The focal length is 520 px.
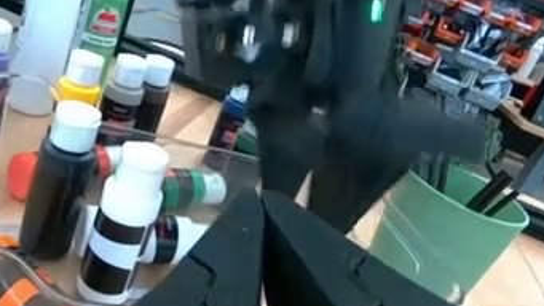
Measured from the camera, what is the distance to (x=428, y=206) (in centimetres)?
35.0

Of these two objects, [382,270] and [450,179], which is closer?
[382,270]

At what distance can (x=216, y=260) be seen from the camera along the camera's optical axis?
0.073 m

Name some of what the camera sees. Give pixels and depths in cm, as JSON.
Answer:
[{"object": "green cup", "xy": [444, 230], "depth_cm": 34.9}]

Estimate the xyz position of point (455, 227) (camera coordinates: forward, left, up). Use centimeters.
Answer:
(34.5, -11.3, -4.6)

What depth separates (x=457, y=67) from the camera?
2.127 metres

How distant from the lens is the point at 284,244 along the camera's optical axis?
8.3 cm

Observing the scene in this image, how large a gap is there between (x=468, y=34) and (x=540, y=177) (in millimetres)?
741

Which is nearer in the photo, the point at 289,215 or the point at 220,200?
the point at 289,215

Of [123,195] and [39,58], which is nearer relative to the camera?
[123,195]

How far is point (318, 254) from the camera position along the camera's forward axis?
78 mm

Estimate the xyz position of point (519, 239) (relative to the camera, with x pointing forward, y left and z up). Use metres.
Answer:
(0.691, -0.303, -0.106)

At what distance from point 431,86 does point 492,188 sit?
6.324ft

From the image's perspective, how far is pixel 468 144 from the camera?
0.225m

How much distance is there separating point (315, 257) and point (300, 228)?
0.011 metres

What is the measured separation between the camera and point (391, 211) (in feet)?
1.238

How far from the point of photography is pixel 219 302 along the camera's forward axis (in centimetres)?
6.2

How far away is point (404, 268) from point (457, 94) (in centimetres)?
189.1
